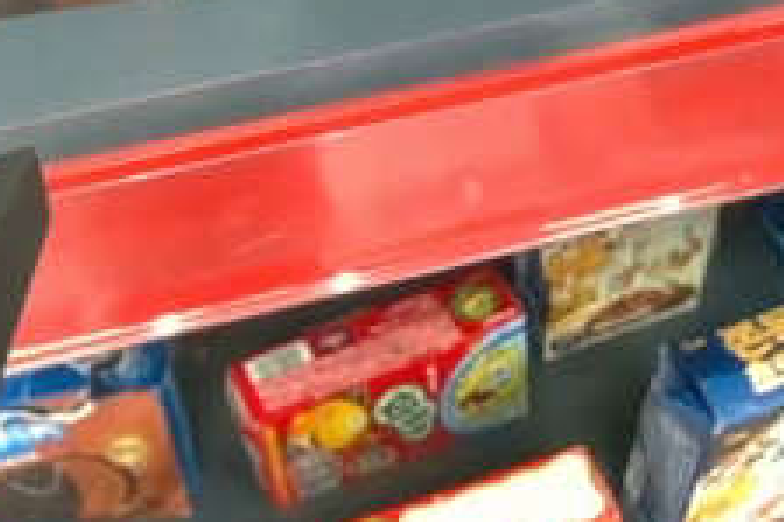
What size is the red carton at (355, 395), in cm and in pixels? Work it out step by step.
Real span ≈ 15.6 cm
Edge pixels: (247, 437), (522, 333)
Apparent span = sqrt((522 - 247)^2 + (437 - 333)^2) = 294 px
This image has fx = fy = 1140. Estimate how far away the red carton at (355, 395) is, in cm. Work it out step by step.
Depth = focal length * real span / apparent span = 1140 * 15.6 / 294 = 60.5 cm
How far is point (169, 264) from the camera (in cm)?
25.1
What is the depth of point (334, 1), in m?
0.268
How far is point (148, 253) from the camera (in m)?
0.249
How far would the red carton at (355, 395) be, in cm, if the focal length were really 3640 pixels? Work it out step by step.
Depth = focal length * real span / apparent span = 3640 * 15.6 / 294 = 193.1 cm
